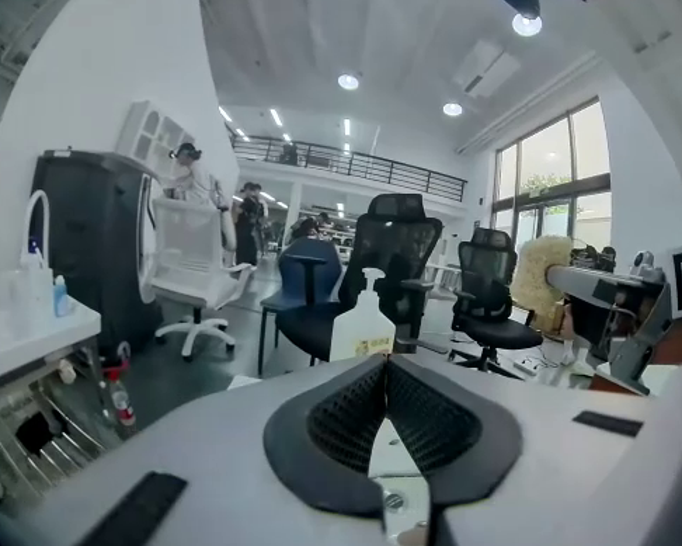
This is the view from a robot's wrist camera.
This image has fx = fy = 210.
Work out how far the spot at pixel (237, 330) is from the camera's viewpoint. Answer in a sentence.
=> From the lens, the spot at pixel (237, 330) is about 69.5 in away.
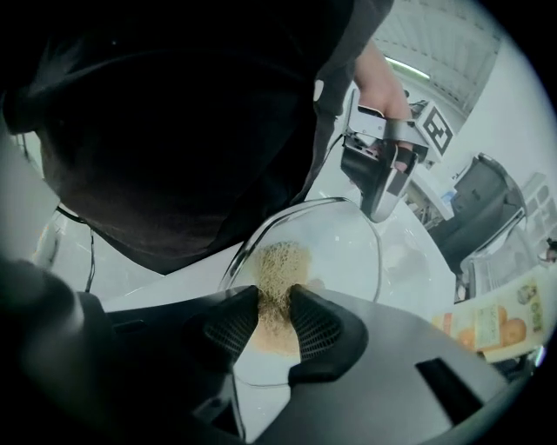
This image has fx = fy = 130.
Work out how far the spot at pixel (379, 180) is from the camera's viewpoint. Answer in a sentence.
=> From the lens, the spot at pixel (379, 180) is about 6.0 in away.
